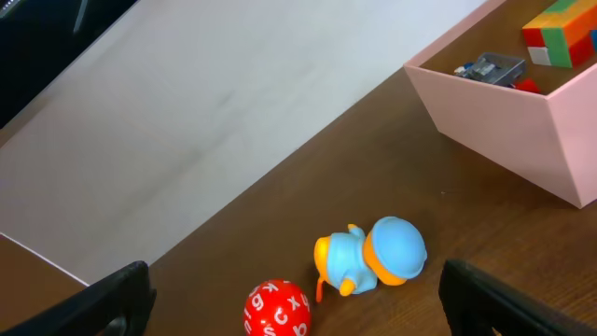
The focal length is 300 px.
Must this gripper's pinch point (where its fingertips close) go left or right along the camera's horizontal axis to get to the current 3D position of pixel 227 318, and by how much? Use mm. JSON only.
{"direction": "left", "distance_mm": 92}

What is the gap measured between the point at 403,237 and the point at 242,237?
32.6cm

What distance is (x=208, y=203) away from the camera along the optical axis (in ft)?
2.157

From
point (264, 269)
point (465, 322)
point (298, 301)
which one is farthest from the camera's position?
point (264, 269)

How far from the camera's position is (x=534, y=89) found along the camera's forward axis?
28.5 centimetres

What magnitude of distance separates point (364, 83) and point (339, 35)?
0.106 m

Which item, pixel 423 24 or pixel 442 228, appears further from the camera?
pixel 423 24

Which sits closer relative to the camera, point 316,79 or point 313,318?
point 313,318

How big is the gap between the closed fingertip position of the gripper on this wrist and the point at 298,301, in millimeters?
202

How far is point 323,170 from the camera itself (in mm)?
509

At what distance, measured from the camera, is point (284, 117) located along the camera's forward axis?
609 millimetres

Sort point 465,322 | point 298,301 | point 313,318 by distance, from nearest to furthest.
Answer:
1. point 465,322
2. point 298,301
3. point 313,318

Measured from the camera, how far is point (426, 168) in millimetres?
356

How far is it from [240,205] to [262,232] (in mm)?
147

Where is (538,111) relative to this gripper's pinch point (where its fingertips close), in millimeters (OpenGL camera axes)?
(153, 70, -96)

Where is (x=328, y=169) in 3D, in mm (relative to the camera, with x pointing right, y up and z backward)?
(48, -1, -498)

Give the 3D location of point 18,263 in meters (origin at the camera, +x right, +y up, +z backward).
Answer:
(-0.572, -0.193, -0.610)

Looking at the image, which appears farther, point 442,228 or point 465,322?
point 442,228

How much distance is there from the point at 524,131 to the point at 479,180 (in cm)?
8.7

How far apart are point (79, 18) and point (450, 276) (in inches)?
25.47

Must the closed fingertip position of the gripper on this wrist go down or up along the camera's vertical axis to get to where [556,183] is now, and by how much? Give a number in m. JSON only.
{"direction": "up", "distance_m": 0.022}

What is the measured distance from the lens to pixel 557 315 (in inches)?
2.38

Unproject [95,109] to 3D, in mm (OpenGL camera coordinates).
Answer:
(-372, 108, -548)

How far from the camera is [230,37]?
21.14 inches

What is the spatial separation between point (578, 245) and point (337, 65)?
0.470 m

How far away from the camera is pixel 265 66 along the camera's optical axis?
565 mm

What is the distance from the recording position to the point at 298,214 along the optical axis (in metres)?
0.460
